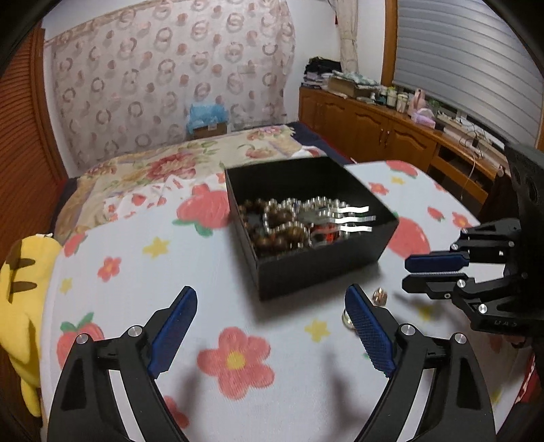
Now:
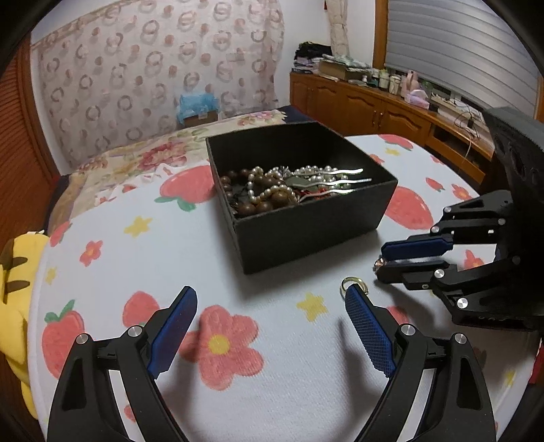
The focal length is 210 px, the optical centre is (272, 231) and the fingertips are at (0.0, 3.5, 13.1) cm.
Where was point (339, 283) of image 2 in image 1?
[341, 310]
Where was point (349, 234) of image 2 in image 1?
[352, 266]
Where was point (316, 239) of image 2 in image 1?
[323, 272]
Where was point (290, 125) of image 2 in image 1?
[303, 158]
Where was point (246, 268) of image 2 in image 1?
[261, 296]
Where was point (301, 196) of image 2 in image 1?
[311, 231]
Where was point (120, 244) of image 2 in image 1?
[139, 264]
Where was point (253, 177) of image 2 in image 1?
[268, 211]
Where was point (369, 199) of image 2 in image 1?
[372, 239]
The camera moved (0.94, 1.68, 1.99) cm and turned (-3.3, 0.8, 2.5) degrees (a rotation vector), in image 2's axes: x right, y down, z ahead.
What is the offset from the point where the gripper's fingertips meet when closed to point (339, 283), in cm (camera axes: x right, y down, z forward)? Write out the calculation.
Match in image 1: (341, 310)
Lens distortion: too large to triangulate
Estimated depth ≈ 14.5 cm
Right of the camera ≈ 4.9 cm
Down from the camera ≈ 3.8 cm
Offset = (right, down, depth) − fingertips = (4.9, 3.8, 14.5) − (0.0, 3.5, 13.1) = (4.9, 0.3, 1.4) cm
Between the fingers? maybe
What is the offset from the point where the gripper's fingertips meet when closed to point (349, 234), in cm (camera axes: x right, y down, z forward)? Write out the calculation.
Match in image 1: (352, 266)
Lens distortion: too large to triangulate
Estimated depth ≈ 16.2 cm
Right of the camera ≈ 6.2 cm
Down from the camera ≈ 0.3 cm
Offset = (right, down, depth) − fingertips = (6.2, 0.3, 16.2) − (0.0, 3.5, 13.1) = (6.2, -3.2, 3.1) cm
Between the fingers? no
